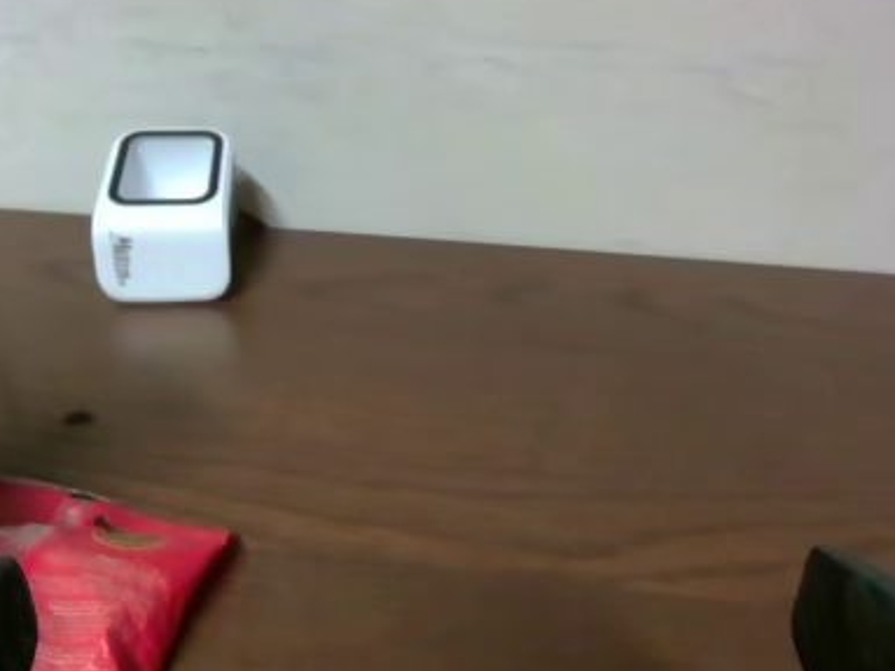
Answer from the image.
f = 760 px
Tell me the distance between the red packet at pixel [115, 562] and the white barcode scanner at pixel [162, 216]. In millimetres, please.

~266 millimetres

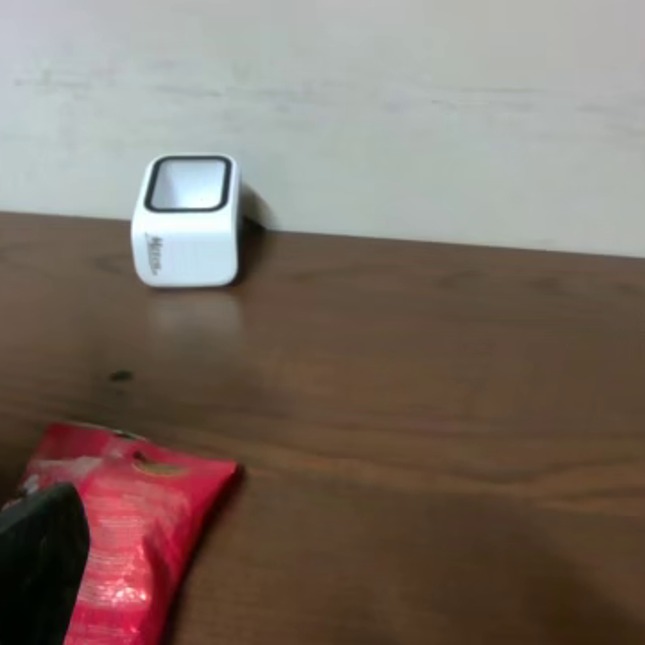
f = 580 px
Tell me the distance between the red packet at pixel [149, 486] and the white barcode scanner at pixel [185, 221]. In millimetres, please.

~266 millimetres

